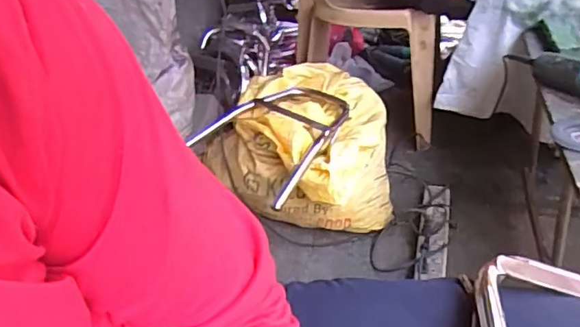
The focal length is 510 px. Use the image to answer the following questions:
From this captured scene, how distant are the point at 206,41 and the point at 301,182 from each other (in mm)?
823

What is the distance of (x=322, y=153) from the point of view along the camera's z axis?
1123mm

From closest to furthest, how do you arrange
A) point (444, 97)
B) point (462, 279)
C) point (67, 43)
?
point (67, 43) < point (462, 279) < point (444, 97)

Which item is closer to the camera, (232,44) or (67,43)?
(67,43)

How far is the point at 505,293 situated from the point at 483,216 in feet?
2.782

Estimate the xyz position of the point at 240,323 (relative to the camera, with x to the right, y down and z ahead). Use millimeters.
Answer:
(-28, 93, 301)

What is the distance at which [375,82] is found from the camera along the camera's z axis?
1800mm

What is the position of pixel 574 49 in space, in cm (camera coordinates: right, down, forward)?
(59.9, -24.0, 105.7)

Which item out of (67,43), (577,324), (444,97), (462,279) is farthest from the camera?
(444,97)

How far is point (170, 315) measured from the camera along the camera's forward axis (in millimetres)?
275

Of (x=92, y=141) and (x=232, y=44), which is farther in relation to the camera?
(x=232, y=44)

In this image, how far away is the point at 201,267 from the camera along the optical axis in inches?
10.54

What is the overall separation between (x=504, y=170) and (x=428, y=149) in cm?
21.0

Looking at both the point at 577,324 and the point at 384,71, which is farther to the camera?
the point at 384,71

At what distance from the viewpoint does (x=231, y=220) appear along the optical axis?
11.88 inches

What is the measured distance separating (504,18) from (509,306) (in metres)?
0.953

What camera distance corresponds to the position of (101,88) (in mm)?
191

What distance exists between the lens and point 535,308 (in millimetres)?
445

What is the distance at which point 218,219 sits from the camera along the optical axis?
0.931 feet

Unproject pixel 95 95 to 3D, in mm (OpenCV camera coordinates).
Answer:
(-71, -25, 187)

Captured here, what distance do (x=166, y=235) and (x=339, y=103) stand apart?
1066 millimetres

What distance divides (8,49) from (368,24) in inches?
50.56

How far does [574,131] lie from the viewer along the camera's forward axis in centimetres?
84.3
